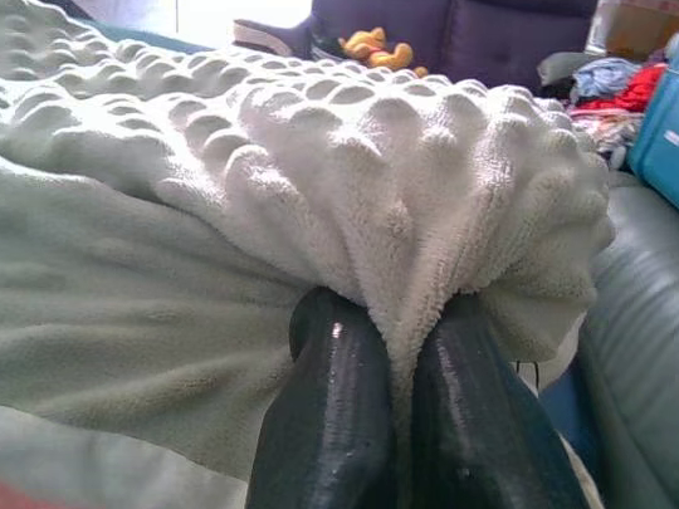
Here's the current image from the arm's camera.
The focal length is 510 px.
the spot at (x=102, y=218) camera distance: 10.9 cm
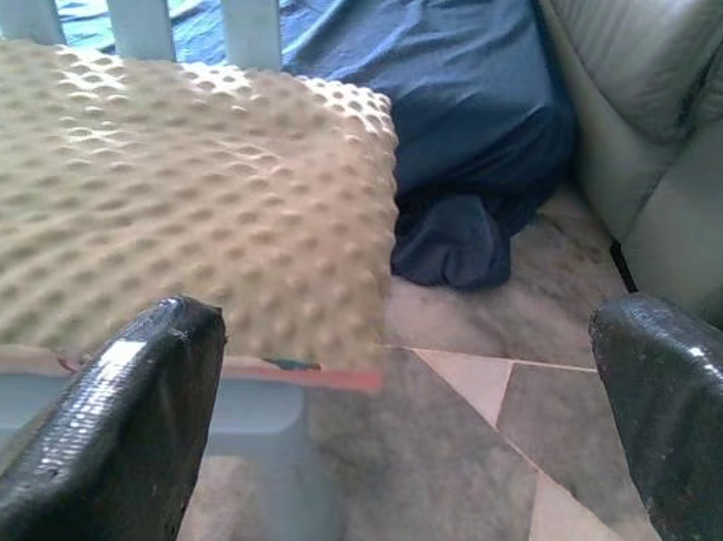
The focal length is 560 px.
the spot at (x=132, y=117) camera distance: 40.0 cm
